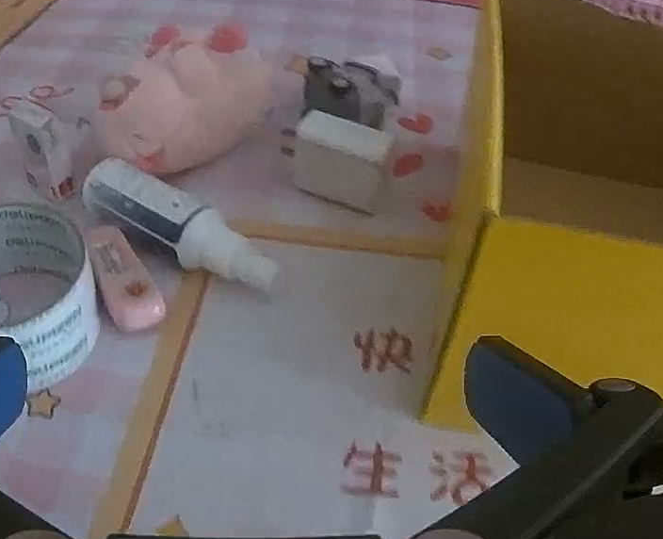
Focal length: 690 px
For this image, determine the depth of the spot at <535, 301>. 9.4 inches
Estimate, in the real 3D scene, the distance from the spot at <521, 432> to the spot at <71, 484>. 8.3 inches
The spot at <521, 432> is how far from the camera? 4.5 inches
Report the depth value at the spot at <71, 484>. 10.4 inches
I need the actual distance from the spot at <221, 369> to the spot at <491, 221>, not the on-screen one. 5.9 inches
